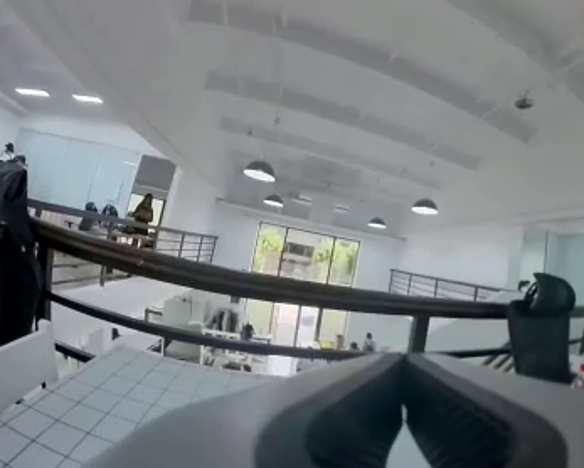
### By how much does the camera's distance to the surface at (x=297, y=127) exceed its distance to the surface at (x=571, y=86)? Round it. Tell me briefly.
Something like 3.4 meters.

### By how much does the camera's distance to the surface at (x=174, y=184) exceed its distance to the surface at (x=194, y=265)? Round it. Tell me briefly.
Something like 4.3 meters.

### By how much does the camera's distance to the surface at (x=445, y=266) exceed its distance to the surface at (x=362, y=46)? Round it. Tell me briefly.
Something like 2.0 meters.

### Find the distance between the surface at (x=571, y=86) and the surface at (x=194, y=265). Round it. Tell me briefly.
Just about 3.7 meters.

